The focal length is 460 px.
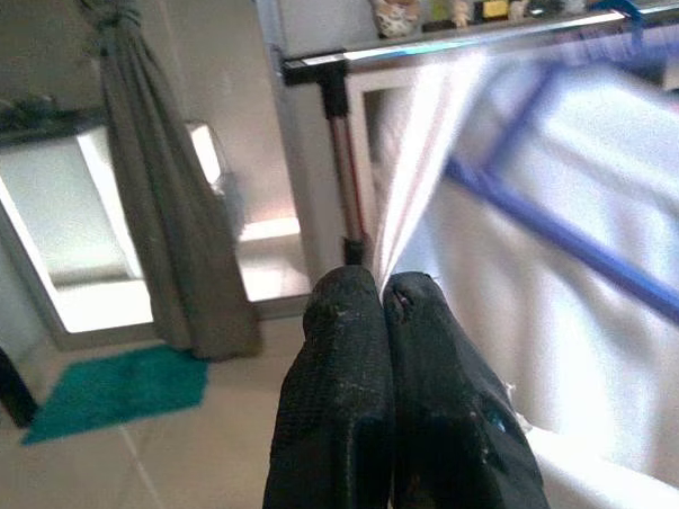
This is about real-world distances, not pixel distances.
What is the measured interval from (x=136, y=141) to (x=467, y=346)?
1200 mm

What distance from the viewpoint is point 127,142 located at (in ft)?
3.655

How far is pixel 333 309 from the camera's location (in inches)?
2.93

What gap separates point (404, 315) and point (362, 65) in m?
0.348

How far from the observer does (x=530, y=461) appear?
2.36 inches

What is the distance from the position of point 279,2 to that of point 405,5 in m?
0.317

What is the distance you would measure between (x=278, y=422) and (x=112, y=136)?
1.225 m

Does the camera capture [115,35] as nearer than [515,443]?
No

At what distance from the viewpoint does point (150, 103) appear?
1.082 metres

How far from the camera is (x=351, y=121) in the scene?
1.347ft

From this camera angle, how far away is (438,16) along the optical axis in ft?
3.542

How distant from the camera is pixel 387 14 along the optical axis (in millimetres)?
1090

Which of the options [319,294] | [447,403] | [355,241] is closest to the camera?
[447,403]

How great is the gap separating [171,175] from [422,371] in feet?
3.866

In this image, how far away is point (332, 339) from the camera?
68mm

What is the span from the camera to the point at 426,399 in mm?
60

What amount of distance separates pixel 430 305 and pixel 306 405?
0.028 metres

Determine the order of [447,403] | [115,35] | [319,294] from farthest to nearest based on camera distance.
[115,35] → [319,294] → [447,403]

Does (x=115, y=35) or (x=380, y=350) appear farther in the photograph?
(x=115, y=35)

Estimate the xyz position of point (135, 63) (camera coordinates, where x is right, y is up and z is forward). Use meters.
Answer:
(-0.467, 0.438, 1.054)

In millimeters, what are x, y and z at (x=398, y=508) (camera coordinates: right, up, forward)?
(8, -35, 63)

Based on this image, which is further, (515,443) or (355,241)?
(355,241)

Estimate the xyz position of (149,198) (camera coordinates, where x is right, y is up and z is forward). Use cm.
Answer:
(-48.1, 14.1, 117.0)
